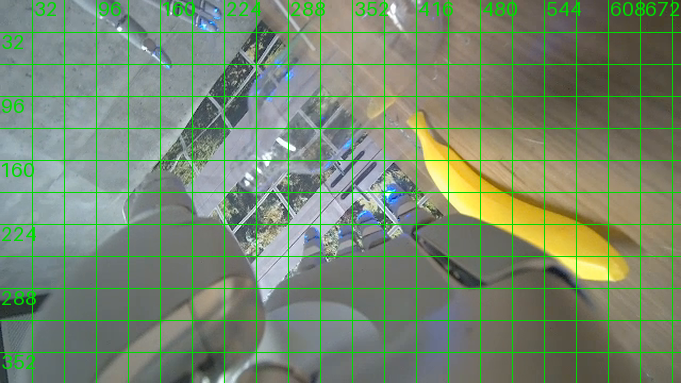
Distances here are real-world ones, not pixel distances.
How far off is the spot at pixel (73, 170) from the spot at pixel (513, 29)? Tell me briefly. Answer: Roughly 47.8 inches in a straight line.
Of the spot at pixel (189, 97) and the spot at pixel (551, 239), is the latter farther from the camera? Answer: No
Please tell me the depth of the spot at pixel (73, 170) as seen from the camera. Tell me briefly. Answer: Around 32.3 inches.
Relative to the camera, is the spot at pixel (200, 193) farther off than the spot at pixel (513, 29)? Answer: Yes
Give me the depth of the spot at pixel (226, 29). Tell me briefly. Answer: About 31.8 inches from the camera.
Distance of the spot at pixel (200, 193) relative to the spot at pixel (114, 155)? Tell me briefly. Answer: Close to 14.1 inches.
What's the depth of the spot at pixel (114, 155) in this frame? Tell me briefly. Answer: Looks like 34.0 inches.
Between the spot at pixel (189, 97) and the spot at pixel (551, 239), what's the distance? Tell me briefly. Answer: Just about 42.1 inches.
